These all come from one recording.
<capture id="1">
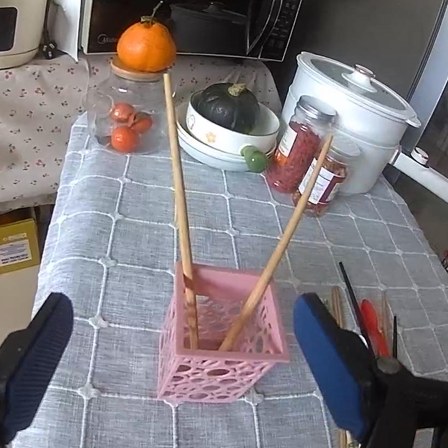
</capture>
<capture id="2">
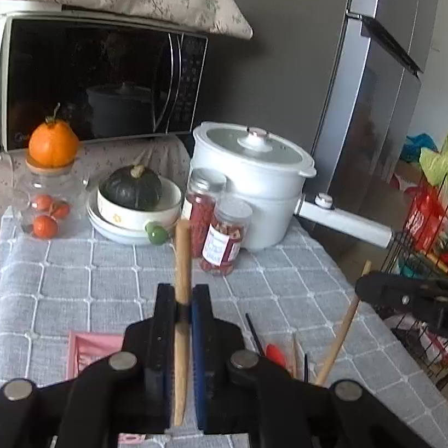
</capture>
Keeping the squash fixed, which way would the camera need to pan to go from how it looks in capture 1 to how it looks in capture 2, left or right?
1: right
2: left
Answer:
1: right
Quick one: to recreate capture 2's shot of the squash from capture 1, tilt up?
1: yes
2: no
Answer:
1: yes
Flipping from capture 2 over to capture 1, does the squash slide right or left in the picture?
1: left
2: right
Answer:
2: right
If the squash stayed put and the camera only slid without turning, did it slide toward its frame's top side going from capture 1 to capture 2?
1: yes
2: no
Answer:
1: yes
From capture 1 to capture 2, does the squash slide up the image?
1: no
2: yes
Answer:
1: no
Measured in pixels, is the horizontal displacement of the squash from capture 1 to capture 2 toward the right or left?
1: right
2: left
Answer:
2: left
